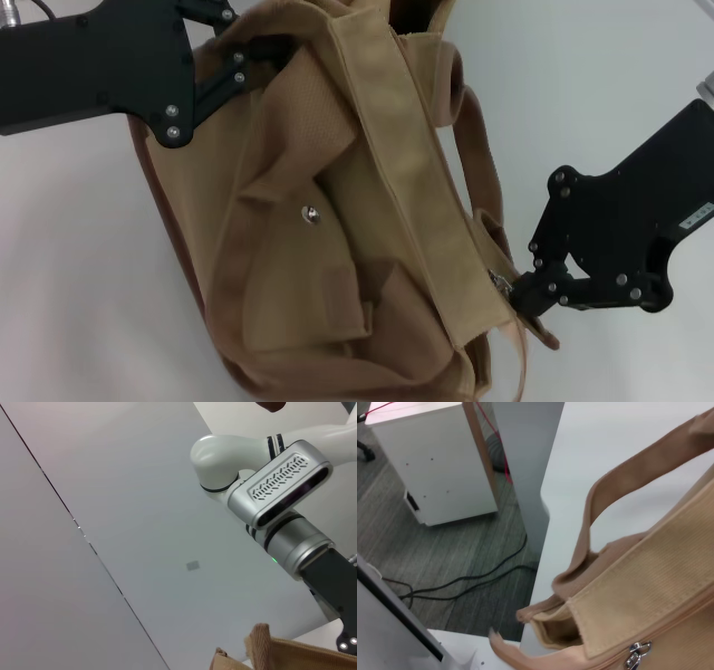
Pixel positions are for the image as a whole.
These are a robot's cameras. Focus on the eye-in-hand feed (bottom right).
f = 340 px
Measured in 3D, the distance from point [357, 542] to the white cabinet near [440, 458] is 2 feet.
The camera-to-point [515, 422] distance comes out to 3 feet.
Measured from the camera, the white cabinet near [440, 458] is 4 feet away.
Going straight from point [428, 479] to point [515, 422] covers 2 feet.
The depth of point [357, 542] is 5 feet.
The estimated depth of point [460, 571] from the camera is 5 feet.
